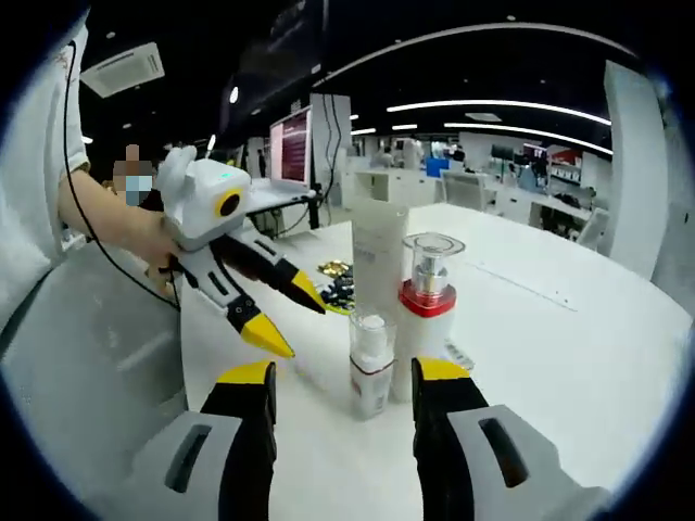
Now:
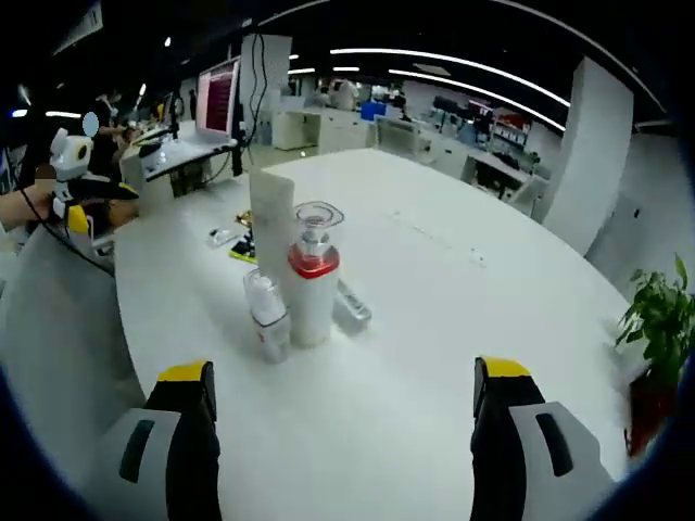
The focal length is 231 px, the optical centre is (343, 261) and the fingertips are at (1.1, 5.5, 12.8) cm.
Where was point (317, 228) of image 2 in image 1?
[436, 259]
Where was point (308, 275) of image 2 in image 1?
[426, 312]
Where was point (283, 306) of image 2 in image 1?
[392, 351]
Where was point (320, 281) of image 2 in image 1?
[437, 321]
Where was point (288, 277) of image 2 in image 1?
[397, 318]
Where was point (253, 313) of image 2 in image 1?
[354, 359]
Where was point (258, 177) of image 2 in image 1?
[364, 207]
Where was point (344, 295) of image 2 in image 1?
[446, 345]
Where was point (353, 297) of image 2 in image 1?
[454, 347]
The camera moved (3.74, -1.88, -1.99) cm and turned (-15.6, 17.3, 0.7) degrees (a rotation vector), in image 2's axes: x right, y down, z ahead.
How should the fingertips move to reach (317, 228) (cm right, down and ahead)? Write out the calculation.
Same point in image 1: (436, 259)
Lens distortion: too large to triangulate
Depth by eye: about 16.8 cm
Right of the camera = (x - centre x) * depth / focal length = (317 - 343) * 16.8 / 231 = -1.9 cm
Down from the camera = (y - centre y) * depth / focal length = (228 - 261) * 16.8 / 231 = -2.4 cm
Offset = (right, down, depth) - fingertips = (-1.9, -2.4, 16.8) - (1.1, 5.5, 12.8) = (-3.0, -7.9, 4.0) cm
Is that point where the fingertips would close? no
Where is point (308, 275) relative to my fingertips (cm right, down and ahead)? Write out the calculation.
Same point in image 1: (426, 312)
Lens distortion: too large to triangulate
Depth by eye: about 18.3 cm
Right of the camera = (x - centre x) * depth / focal length = (308 - 343) * 18.3 / 231 = -2.8 cm
Down from the camera = (y - centre y) * depth / focal length = (275 - 261) * 18.3 / 231 = 1.1 cm
Offset = (right, down, depth) - fingertips = (-2.8, 1.1, 18.3) - (1.1, 5.5, 12.8) = (-3.9, -4.4, 5.5) cm
Is that point where the fingertips would close? no
